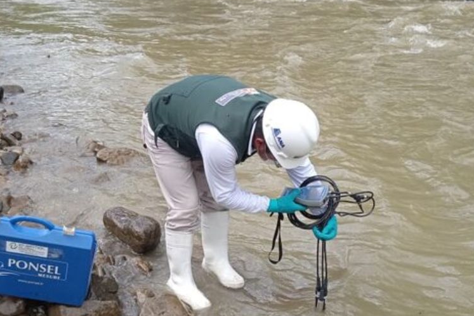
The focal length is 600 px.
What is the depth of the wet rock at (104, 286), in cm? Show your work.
Opposite edges: (90, 287), (118, 287)
Real span ≈ 16.1 cm
Span in pixels = 118 - 90 = 28 px
Distance = focal length * real span / span in pixels = 600 * 16.1 / 28 = 345.0 cm
